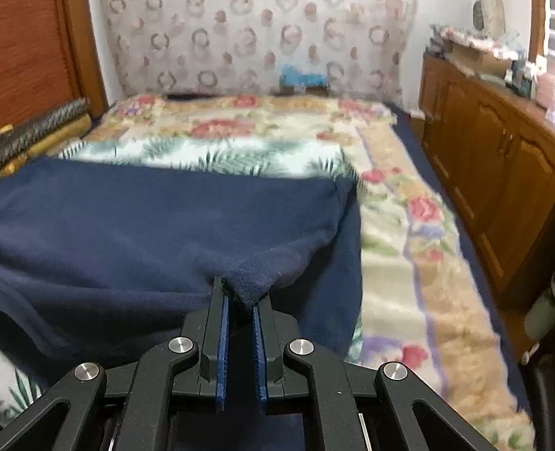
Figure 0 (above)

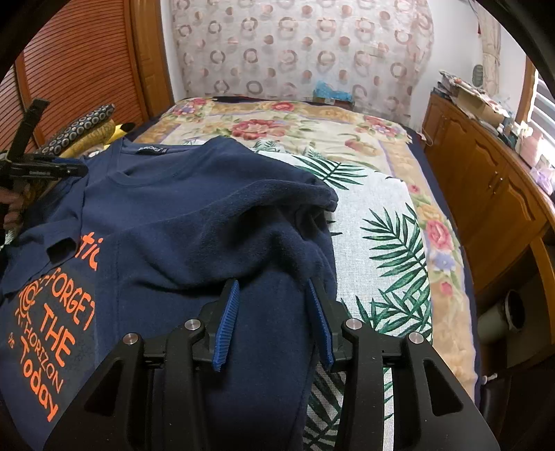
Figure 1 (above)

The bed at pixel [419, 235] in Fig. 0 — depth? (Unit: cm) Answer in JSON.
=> {"value_cm": 70}
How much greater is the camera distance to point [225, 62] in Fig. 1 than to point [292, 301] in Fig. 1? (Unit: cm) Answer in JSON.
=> {"value_cm": 134}
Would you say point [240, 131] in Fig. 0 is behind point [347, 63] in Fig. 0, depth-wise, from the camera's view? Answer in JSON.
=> {"value": false}
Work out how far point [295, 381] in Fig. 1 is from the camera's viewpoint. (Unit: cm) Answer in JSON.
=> {"value_cm": 9}
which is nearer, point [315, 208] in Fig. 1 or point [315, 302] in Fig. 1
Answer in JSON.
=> {"value": "point [315, 302] in Fig. 1"}
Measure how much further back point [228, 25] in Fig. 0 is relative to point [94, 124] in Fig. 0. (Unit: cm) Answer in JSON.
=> {"value_cm": 54}
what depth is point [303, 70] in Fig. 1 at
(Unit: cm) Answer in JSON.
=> {"value_cm": 141}
